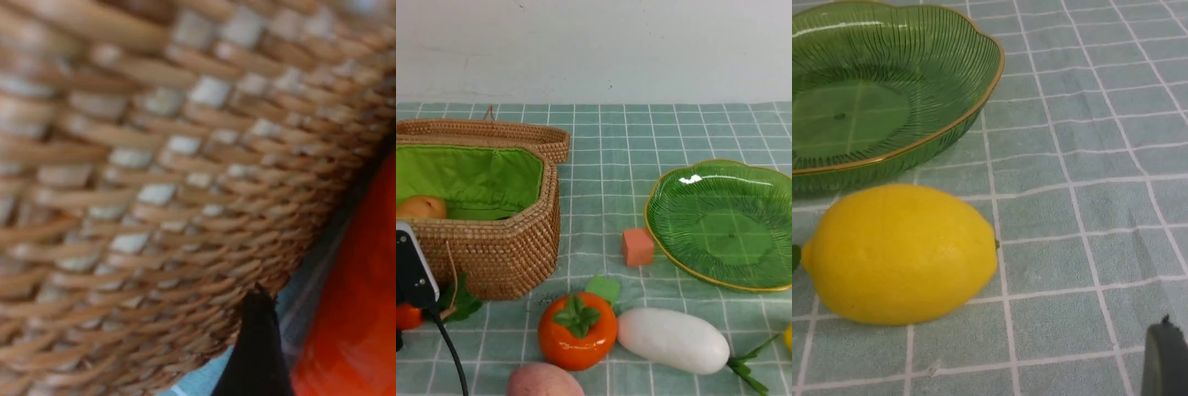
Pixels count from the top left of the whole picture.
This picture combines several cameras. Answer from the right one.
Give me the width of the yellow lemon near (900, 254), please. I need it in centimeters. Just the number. 8.8
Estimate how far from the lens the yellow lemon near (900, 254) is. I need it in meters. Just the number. 0.234
